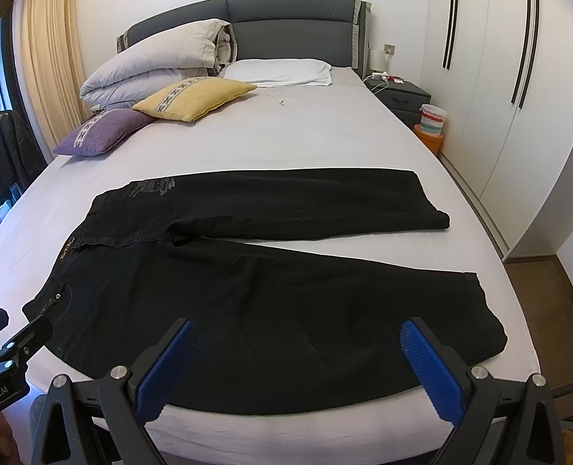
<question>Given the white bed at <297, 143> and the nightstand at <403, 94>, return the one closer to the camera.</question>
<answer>white bed</answer>
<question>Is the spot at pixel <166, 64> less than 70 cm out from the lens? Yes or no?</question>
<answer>No</answer>
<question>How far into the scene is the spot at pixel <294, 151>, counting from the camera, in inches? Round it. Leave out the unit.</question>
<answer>25</answer>
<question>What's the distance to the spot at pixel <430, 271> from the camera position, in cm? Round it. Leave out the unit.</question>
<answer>33</answer>
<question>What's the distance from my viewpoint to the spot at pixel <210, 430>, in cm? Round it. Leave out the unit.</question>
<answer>20</answer>
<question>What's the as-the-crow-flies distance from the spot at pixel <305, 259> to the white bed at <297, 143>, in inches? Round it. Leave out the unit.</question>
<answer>17</answer>
